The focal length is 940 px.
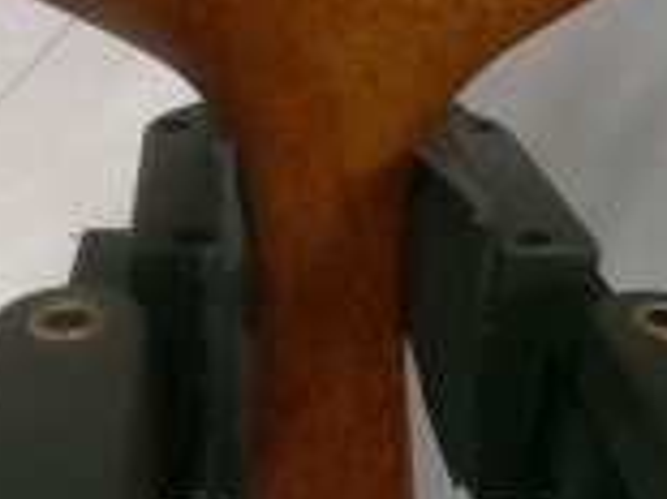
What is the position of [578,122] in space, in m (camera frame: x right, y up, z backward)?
(0.060, 0.031, -0.236)

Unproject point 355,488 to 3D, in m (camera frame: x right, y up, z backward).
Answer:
(0.002, -0.024, -0.092)

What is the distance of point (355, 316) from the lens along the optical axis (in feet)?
0.313

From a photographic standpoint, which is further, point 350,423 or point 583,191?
point 583,191

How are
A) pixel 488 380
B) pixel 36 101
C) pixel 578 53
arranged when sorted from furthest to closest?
1. pixel 578 53
2. pixel 36 101
3. pixel 488 380

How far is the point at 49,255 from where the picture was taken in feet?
0.640

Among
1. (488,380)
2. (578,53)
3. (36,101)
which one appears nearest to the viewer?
(488,380)

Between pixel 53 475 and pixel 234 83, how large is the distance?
0.148 feet

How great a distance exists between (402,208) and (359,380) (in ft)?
0.062

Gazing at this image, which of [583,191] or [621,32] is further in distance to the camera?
[621,32]

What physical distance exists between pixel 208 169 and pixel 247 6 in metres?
0.017

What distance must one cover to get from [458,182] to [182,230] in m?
0.027

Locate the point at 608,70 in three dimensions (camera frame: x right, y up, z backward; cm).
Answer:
(6.9, 4.5, -24.4)

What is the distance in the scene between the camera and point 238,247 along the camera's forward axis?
0.269ft

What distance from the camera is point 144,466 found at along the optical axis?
0.063m

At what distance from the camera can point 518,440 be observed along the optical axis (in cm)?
8.7

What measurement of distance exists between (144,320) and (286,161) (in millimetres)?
25

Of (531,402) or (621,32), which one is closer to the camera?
(531,402)

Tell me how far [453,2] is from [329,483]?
4.8cm

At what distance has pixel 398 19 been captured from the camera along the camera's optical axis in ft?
0.291

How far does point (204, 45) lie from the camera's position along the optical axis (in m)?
0.089

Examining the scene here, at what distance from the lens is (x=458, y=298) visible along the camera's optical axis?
8.7 cm

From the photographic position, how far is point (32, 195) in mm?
200
